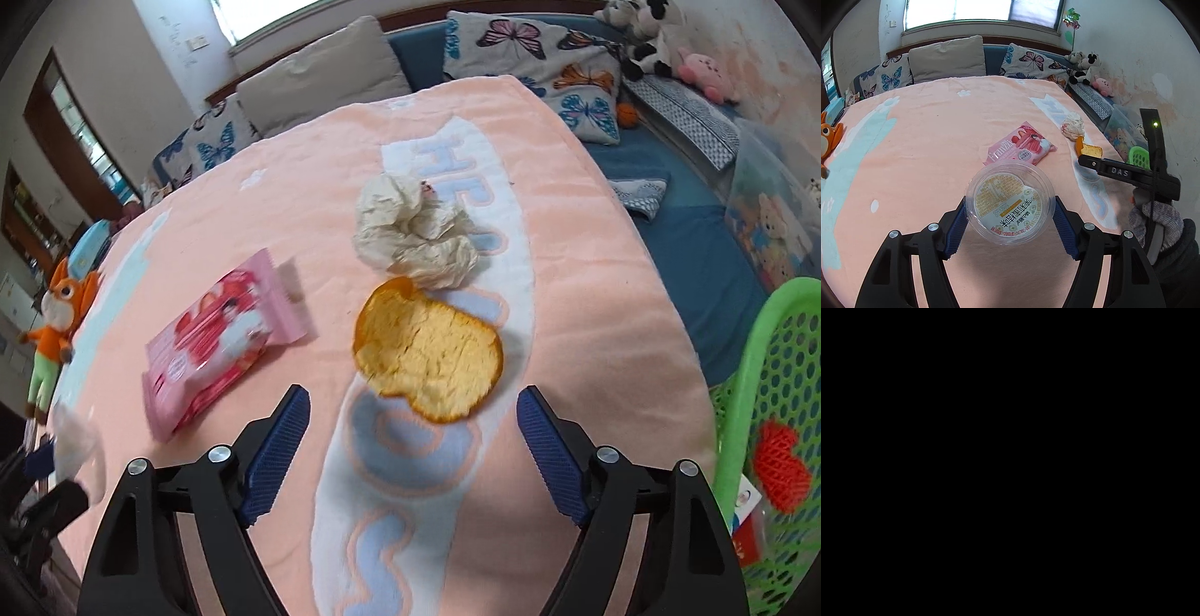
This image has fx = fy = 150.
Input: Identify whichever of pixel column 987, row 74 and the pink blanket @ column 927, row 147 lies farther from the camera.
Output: Pixel column 987, row 74.
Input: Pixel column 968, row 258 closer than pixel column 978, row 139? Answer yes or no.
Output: Yes.
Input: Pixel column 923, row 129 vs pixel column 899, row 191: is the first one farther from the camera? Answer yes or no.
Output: Yes.
